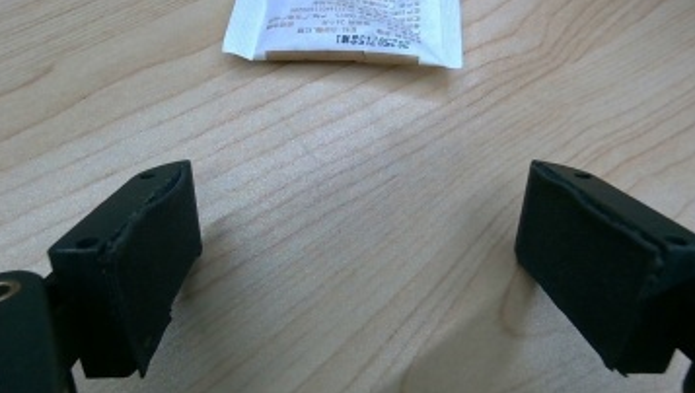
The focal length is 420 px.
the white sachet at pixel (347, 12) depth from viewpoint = 12.5 centimeters
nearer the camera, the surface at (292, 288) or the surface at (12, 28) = The surface at (292, 288)
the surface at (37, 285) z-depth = 6.0 centimeters
